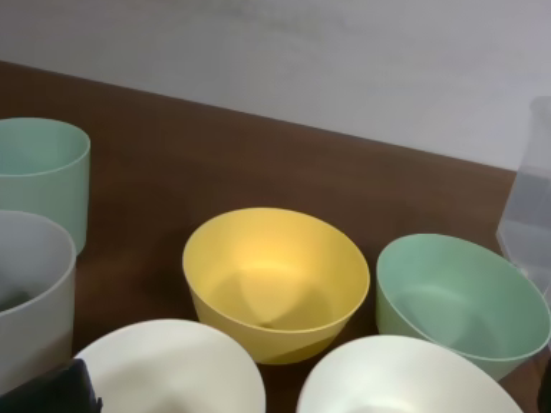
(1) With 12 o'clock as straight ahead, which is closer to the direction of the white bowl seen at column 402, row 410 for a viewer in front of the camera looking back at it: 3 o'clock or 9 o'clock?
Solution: 9 o'clock
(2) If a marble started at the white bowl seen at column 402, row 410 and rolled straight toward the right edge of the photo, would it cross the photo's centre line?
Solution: no
